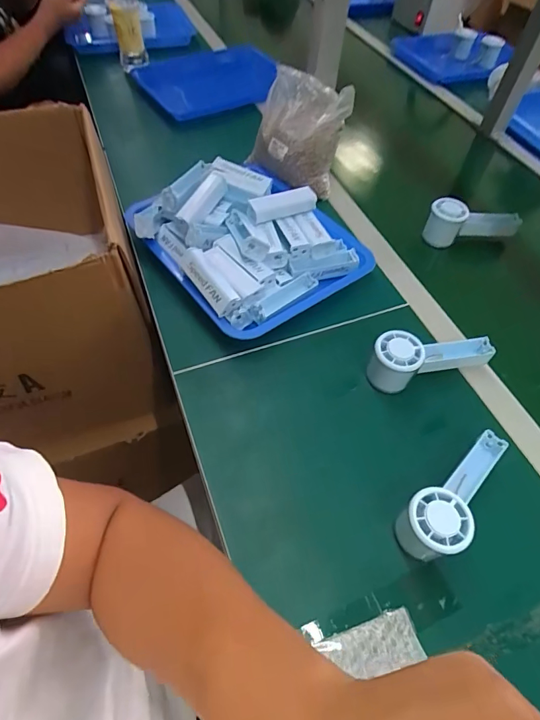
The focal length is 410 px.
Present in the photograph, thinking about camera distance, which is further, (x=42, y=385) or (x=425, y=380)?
(x=42, y=385)

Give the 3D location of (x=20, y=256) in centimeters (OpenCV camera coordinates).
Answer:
(-51.5, -21.4, 85.5)

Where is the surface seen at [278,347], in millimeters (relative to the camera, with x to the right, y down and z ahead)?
(12, -16, 550)

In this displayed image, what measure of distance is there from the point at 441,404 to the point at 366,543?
19.1 centimetres

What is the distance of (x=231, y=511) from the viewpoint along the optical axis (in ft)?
1.444

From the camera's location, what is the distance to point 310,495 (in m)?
0.446

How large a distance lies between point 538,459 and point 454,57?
1.229 m

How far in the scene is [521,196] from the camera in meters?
1.087

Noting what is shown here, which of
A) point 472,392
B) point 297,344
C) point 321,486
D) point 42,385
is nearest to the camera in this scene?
point 321,486

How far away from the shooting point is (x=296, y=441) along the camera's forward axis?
48.0 centimetres

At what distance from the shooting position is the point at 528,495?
16.95 inches

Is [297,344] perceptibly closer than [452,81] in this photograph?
Yes

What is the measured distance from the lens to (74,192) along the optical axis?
84.8 cm

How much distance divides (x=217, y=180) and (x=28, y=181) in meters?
0.515

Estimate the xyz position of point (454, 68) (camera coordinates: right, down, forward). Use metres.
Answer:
(0.524, -0.829, 1.179)

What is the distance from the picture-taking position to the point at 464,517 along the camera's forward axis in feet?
1.236

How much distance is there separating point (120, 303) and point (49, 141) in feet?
1.473

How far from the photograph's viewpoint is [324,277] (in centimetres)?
60.0

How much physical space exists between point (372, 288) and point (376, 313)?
0.119 feet

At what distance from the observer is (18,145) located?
80.3 centimetres

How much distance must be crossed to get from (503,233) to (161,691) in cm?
77.0

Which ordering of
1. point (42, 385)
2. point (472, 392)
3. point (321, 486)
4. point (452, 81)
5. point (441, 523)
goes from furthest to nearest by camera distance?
point (452, 81), point (42, 385), point (472, 392), point (321, 486), point (441, 523)
